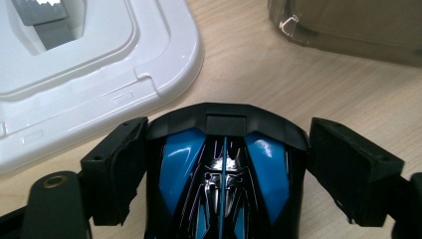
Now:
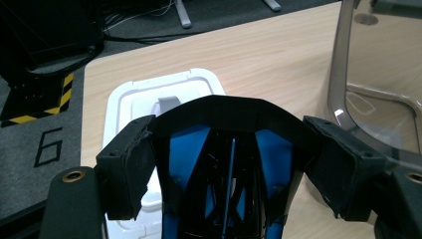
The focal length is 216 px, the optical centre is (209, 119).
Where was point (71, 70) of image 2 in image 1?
out of view
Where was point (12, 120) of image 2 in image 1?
out of view
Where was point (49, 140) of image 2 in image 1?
out of view
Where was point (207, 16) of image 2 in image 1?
out of view
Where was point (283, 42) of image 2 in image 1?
out of view
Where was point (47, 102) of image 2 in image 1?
out of view
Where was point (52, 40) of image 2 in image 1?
out of view
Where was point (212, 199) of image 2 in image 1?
moved
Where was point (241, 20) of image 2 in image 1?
out of view
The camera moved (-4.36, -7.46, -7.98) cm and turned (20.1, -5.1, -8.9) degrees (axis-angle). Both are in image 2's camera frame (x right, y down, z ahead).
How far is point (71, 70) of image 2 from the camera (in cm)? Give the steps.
Match in image 1: out of view, so can't triangulate
Estimated depth ≈ 138.0 cm
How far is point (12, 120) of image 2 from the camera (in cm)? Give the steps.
Match in image 1: out of view, so can't triangulate
Estimated depth ≈ 113.1 cm
